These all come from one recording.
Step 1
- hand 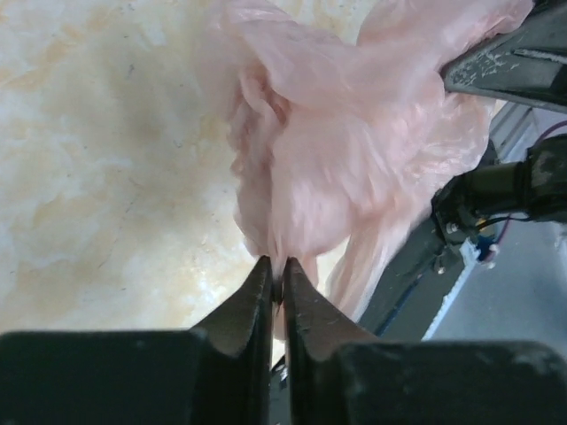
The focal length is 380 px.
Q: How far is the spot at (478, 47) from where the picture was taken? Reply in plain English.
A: Its depth is about 7.3 inches.
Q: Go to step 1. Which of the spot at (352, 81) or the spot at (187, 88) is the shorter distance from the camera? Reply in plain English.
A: The spot at (352, 81), it seems.
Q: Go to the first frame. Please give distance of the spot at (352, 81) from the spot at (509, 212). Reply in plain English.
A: I get 15.3 inches.
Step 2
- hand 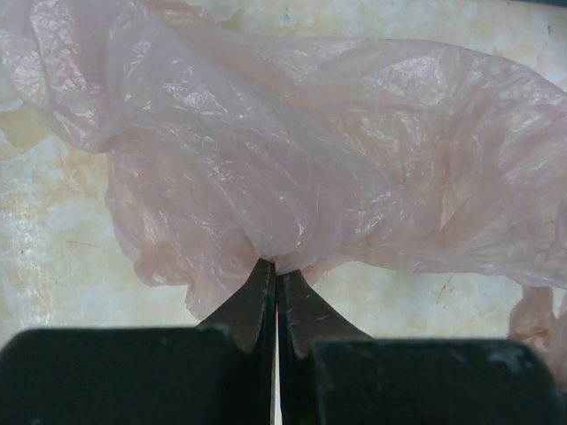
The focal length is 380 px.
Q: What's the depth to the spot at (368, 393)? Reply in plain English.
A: Estimated at 1.2 inches.
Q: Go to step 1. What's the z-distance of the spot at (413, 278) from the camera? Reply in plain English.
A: The spot at (413, 278) sits about 16.3 inches away.
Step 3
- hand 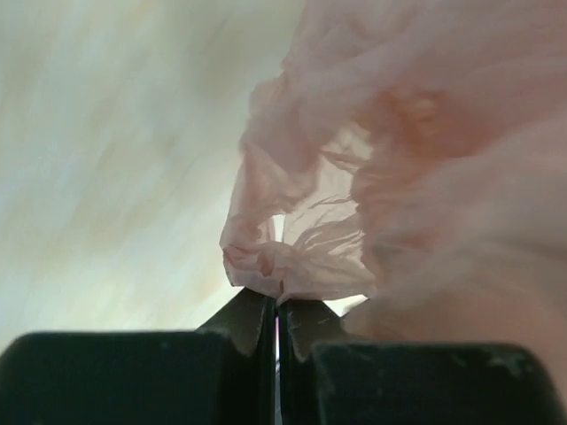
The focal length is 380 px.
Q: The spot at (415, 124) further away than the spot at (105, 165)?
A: No
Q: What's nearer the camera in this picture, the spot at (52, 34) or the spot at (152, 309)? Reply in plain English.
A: The spot at (52, 34) is in front.
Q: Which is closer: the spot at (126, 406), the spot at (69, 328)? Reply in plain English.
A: It looks like the spot at (126, 406) is nearer.
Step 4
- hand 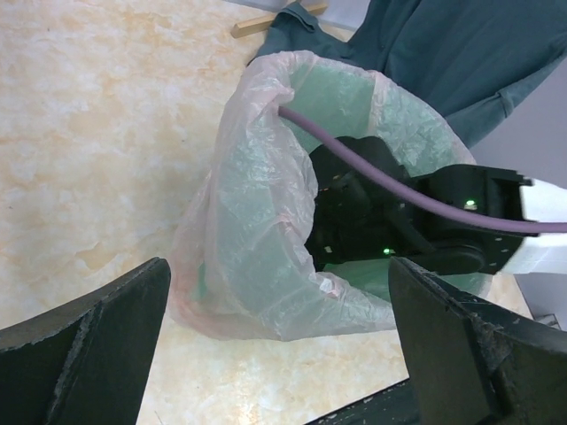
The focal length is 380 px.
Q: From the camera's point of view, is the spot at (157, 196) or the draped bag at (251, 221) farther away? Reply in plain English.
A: It would be the spot at (157, 196).
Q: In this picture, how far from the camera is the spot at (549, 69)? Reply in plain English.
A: Roughly 16.1 inches.
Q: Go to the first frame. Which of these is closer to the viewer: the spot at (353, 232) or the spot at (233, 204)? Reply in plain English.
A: The spot at (353, 232), I think.
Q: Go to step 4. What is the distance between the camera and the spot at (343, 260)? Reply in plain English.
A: The depth is 13.4 inches.
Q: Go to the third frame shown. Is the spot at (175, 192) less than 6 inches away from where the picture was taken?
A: No
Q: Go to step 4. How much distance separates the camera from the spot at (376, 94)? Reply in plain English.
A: I'd estimate 13.9 inches.
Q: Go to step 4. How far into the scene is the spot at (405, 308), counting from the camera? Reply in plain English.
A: 5.0 inches or so.
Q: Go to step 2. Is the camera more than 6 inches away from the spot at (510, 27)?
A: Yes
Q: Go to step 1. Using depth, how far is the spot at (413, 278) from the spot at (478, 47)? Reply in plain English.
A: My estimate is 10.9 inches.
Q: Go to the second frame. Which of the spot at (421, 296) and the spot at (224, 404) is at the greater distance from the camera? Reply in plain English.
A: The spot at (421, 296), it's more distant.
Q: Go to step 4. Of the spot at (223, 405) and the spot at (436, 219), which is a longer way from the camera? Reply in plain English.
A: The spot at (223, 405).
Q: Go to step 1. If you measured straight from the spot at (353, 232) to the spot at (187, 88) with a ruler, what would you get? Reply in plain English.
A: My estimate is 6.4 inches.
